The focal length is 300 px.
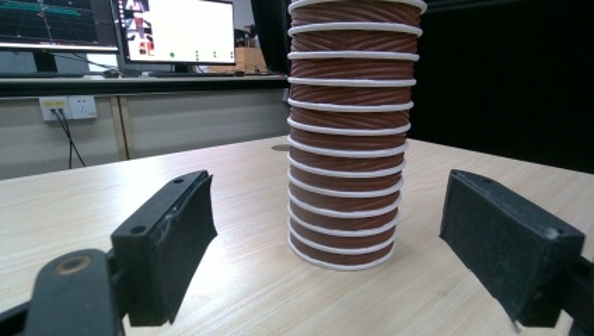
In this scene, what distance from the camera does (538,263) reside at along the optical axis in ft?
0.209

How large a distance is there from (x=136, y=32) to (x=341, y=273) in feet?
5.709

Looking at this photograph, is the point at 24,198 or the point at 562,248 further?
the point at 24,198

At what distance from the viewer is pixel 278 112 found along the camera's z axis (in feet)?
5.845

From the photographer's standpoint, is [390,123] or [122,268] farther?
[390,123]

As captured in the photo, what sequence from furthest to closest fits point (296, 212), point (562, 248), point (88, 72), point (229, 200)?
point (88, 72), point (229, 200), point (296, 212), point (562, 248)

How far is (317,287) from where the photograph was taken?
196mm

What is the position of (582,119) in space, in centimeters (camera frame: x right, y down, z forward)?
(54.2, -9.1, 57.0)

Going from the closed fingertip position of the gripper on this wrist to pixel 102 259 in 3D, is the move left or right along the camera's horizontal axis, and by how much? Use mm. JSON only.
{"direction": "left", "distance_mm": 52}

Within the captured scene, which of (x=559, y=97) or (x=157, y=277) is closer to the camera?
(x=157, y=277)

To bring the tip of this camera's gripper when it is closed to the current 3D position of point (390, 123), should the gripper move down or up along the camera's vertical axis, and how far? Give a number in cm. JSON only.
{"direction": "up", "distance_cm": 3.4}

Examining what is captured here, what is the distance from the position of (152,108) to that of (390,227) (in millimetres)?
1399

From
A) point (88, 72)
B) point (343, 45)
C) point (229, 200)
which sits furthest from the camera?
point (88, 72)

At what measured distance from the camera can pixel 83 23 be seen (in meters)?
1.416

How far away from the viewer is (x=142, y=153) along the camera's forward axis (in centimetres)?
139.5

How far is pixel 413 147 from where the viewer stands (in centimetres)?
54.9

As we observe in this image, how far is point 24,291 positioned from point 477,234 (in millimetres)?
256

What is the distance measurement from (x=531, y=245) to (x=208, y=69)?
1.904 metres

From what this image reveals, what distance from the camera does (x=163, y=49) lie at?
1.612 metres

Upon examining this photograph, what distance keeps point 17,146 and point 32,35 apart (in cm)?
56.0

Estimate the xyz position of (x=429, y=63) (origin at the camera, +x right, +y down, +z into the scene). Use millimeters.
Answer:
(332, -258, 750)

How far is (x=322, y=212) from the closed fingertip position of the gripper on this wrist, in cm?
9.3

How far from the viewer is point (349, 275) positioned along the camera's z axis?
208 millimetres

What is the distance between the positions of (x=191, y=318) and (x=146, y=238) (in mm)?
130

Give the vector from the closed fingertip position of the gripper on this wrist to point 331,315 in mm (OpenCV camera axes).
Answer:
(10, 78, 61)

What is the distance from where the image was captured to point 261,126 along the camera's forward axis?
1.738 m

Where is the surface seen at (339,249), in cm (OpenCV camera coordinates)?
(3.0, 5.7, 20.8)
